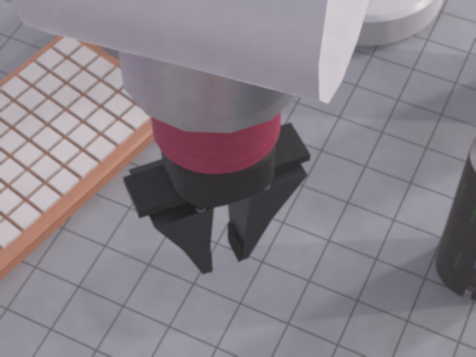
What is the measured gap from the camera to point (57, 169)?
64.8cm

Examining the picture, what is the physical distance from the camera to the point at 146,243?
24.79 inches

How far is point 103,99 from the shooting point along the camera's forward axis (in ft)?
2.25

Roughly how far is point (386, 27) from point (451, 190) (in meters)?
0.15

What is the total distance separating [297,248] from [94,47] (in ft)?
0.79

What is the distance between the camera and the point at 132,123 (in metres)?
0.67

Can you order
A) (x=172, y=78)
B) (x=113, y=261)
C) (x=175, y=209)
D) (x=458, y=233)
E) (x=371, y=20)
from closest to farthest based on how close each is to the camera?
(x=172, y=78)
(x=175, y=209)
(x=458, y=233)
(x=113, y=261)
(x=371, y=20)

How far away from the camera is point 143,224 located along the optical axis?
0.64 m

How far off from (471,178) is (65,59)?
355mm

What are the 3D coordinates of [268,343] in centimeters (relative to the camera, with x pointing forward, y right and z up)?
(58.3, 2.0, -10.9)

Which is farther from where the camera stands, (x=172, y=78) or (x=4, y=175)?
(x=4, y=175)

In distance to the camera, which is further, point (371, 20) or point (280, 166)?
point (371, 20)

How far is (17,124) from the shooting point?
0.68 meters

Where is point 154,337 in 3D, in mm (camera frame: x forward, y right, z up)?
(588, -56, -105)

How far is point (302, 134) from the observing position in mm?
682

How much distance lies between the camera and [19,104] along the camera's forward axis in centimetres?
68.8

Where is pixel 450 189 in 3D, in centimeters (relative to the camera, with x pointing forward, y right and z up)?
(64.9, 15.6, -0.8)

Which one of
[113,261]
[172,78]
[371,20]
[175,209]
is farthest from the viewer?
[371,20]

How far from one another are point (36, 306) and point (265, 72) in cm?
35.6

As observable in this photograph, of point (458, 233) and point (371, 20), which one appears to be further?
point (371, 20)

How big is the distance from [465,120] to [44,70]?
0.33 meters

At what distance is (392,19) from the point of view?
27.78 inches
